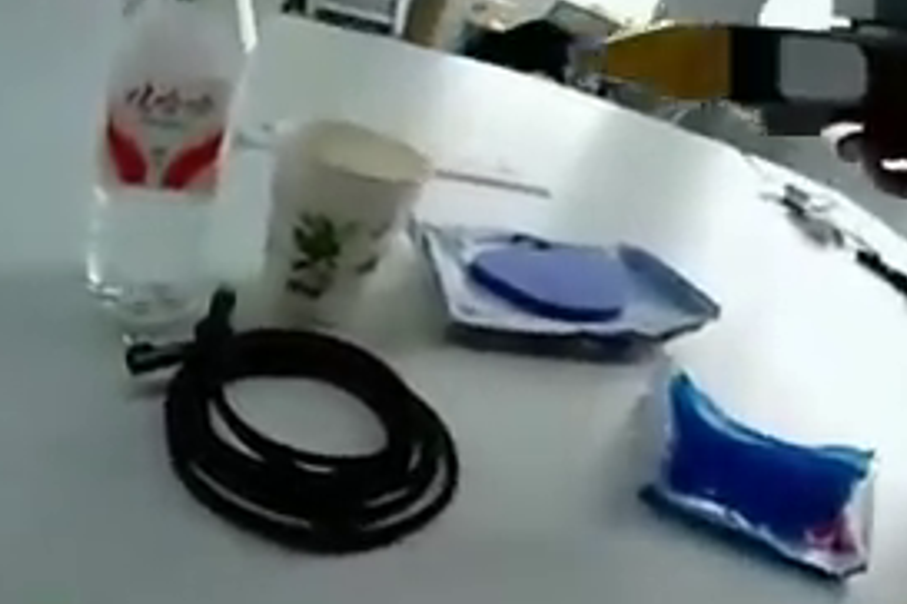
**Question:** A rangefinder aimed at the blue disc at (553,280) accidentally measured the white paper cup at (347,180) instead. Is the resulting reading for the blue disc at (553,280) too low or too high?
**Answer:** too low

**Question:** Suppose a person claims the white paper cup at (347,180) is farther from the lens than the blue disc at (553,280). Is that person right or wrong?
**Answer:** wrong

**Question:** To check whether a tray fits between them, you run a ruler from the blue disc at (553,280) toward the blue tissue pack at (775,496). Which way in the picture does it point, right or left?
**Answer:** right

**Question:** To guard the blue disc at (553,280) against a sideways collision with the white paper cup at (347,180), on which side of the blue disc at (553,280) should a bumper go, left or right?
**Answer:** left

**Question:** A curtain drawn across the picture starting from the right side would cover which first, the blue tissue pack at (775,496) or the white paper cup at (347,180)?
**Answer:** the blue tissue pack

